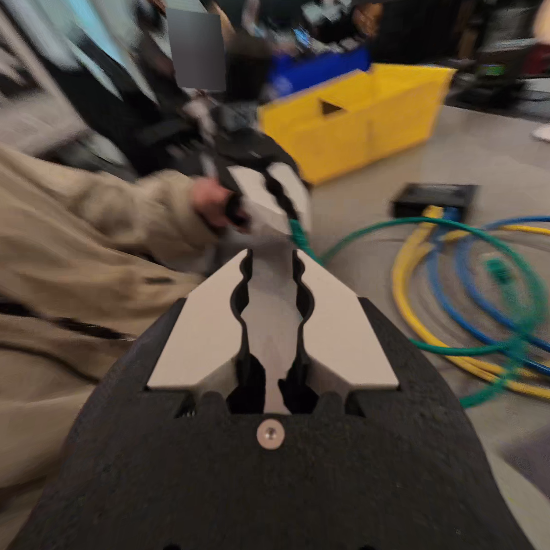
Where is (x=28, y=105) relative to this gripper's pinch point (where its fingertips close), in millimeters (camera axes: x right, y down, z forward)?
(-502, -331, 319)

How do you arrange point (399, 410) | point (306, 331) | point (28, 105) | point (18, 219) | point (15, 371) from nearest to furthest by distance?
point (399, 410) → point (306, 331) → point (15, 371) → point (18, 219) → point (28, 105)

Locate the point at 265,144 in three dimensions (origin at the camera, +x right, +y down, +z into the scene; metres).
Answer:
(-0.011, -0.147, 0.261)

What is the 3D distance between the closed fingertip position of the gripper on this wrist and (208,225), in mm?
219

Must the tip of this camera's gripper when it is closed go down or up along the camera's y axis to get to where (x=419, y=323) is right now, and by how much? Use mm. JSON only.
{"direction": "down", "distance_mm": 59}

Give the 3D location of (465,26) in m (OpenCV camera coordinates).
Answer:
(0.819, -1.064, 0.989)

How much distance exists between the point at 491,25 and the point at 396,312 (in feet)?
4.00

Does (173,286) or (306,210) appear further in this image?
(173,286)

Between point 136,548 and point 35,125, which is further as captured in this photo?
point 35,125

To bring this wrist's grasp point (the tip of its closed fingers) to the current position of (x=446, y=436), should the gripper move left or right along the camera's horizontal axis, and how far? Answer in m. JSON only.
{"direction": "right", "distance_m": 0.040}

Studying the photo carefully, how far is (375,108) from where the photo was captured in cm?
37.5

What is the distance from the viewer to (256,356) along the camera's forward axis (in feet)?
0.80

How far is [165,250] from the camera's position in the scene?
1.179ft

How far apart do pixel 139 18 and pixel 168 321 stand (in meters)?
2.49

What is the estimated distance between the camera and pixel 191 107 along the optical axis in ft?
3.72

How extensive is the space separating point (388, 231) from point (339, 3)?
88.91 inches

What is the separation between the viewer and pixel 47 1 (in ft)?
8.84

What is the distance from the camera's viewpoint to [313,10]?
2530 millimetres

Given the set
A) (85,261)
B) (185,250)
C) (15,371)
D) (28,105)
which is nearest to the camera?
(15,371)

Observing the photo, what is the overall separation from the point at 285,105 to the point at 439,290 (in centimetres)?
51.1

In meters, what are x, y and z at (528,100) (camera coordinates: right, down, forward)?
(0.463, -0.319, 0.421)

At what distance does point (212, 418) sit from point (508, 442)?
211 mm

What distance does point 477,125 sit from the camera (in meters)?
0.43

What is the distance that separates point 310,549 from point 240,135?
306mm

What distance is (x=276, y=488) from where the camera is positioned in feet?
0.14

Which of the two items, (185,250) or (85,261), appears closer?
(85,261)

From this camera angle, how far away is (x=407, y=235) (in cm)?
29.8
